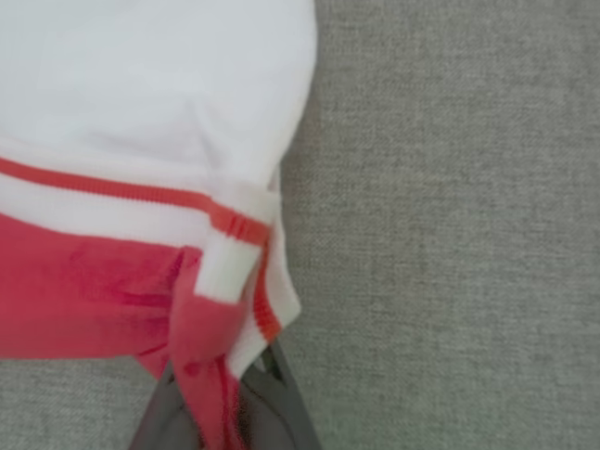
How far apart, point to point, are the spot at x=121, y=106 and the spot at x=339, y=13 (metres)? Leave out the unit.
0.069
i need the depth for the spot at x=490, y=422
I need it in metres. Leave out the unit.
0.109
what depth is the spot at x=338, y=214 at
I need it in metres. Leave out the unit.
0.120
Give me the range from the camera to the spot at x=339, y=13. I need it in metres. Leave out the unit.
0.138
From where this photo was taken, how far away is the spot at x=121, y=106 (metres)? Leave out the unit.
0.113
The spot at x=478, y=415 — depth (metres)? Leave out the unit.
0.109
